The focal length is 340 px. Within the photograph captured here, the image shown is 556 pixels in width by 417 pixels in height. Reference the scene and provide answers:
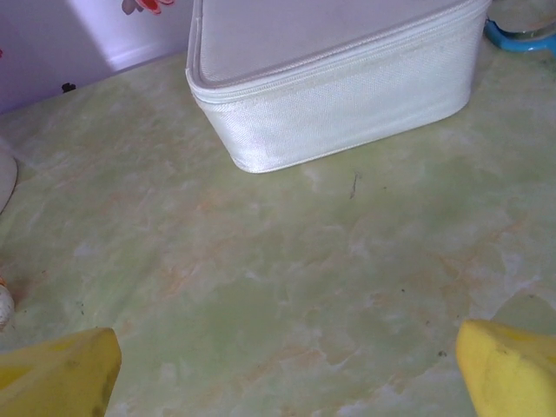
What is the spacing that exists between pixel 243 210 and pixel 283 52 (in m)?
0.13

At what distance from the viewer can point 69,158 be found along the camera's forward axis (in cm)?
41.8

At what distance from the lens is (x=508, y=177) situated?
237 millimetres

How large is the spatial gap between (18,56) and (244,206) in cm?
46.8

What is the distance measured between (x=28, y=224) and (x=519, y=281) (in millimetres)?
456

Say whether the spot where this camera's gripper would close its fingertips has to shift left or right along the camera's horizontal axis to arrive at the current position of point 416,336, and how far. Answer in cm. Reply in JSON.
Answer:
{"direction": "right", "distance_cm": 7.9}

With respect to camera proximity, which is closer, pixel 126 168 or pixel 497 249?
pixel 497 249

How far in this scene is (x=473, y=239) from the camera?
0.724 feet

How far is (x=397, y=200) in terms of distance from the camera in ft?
0.83

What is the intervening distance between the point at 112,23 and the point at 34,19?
0.334 ft

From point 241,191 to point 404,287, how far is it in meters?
0.16

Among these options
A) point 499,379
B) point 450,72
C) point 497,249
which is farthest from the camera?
point 450,72

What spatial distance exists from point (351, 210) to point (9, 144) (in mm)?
510

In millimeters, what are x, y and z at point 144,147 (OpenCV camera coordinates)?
(-155, -70, 384)

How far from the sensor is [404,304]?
8.34 inches

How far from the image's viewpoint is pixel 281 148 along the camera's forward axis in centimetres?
28.0

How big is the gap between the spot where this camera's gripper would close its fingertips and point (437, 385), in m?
0.14

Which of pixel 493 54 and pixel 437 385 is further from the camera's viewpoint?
pixel 493 54

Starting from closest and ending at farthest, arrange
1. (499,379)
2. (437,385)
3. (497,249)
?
(499,379), (437,385), (497,249)

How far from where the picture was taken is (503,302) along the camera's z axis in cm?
19.6

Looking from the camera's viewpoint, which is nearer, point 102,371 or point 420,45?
point 102,371

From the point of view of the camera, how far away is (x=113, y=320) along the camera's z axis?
269 millimetres

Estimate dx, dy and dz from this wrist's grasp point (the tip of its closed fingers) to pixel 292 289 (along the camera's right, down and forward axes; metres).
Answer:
(0.007, 0.020, 0.146)

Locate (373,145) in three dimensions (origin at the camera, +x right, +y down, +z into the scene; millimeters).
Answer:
(79, -54, 287)

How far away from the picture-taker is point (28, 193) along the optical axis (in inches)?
15.87

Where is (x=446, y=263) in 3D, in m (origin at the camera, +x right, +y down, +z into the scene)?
(0.107, 0.035, 0.218)

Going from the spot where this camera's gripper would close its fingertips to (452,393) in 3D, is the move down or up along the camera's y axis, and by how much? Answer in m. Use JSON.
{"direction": "down", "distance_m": 0.063}
